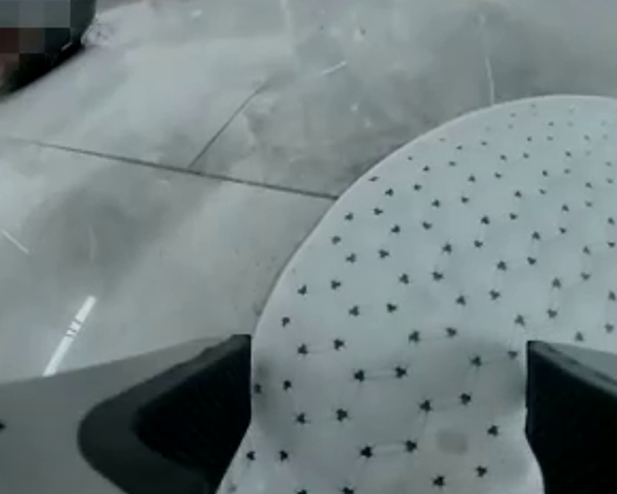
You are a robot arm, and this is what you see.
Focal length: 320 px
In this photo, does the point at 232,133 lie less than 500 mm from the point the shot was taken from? Yes.
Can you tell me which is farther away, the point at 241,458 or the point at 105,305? The point at 105,305.
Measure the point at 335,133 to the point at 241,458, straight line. 168 mm.
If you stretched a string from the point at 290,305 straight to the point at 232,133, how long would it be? 136 mm.
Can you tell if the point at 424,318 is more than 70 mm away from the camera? Yes.
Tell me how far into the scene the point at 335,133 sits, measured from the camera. 187 mm.
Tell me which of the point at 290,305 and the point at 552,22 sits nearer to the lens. The point at 290,305.
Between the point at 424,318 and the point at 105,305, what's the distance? 150 mm.
